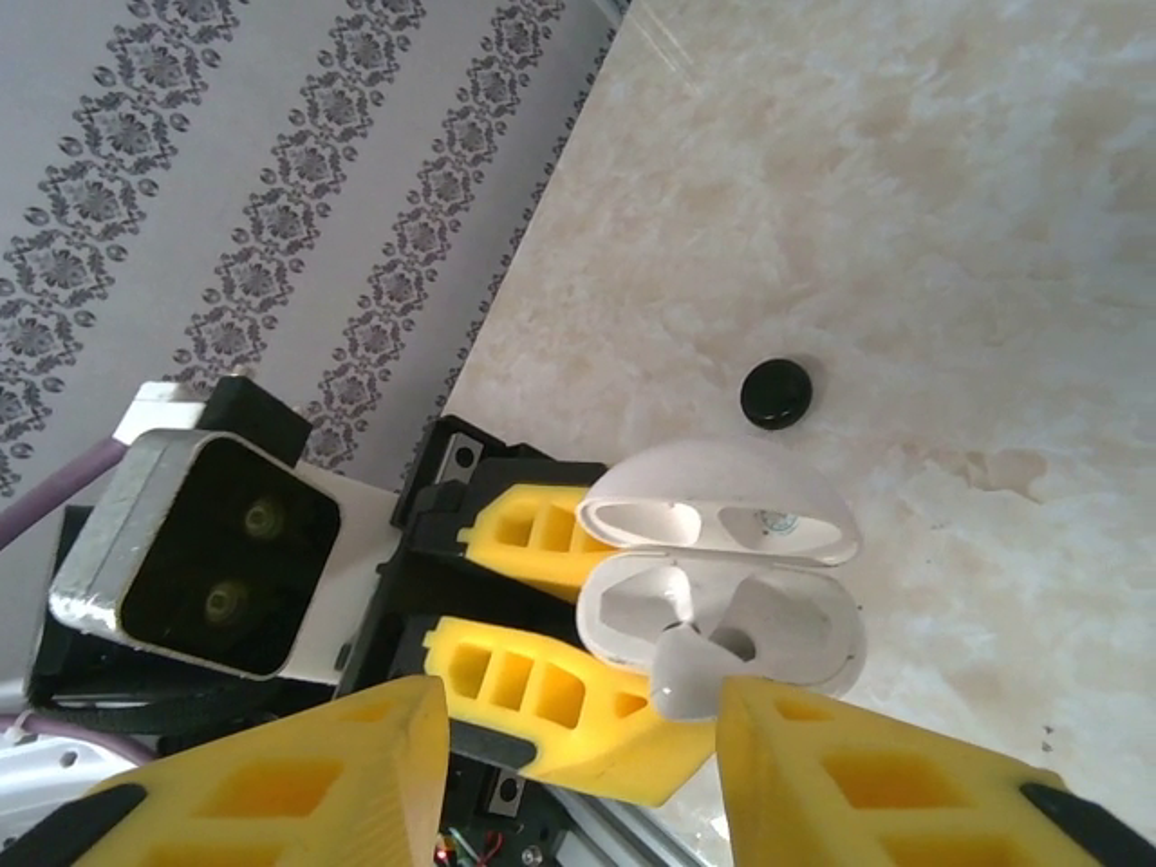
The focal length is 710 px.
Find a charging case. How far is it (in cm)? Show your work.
Pixel: (732, 531)
Edge pixels: (586, 583), (832, 573)
Size in pixels = sqrt((832 - 586)**2 + (583 - 573)**2) = 246 px
Physical size ~ 4.3 cm
Depth = focal length * physical size / size in pixels = 710 * 4.3 / 246 = 12.4 cm
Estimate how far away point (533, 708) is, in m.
0.135
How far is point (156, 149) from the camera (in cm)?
57.8
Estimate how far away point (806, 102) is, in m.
0.557
